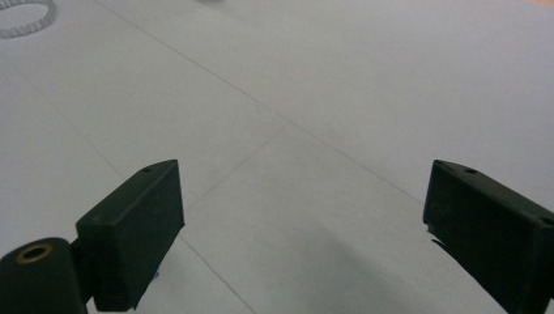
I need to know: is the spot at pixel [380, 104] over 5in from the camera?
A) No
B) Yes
B) Yes
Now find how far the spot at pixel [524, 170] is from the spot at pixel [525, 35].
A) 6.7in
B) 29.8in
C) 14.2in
A) 6.7in
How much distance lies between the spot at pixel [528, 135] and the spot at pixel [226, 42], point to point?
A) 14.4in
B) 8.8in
B) 8.8in
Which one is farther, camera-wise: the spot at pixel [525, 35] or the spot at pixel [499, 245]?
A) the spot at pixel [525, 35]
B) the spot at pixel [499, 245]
A) the spot at pixel [525, 35]
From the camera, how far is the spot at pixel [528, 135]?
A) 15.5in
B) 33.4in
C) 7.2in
C) 7.2in
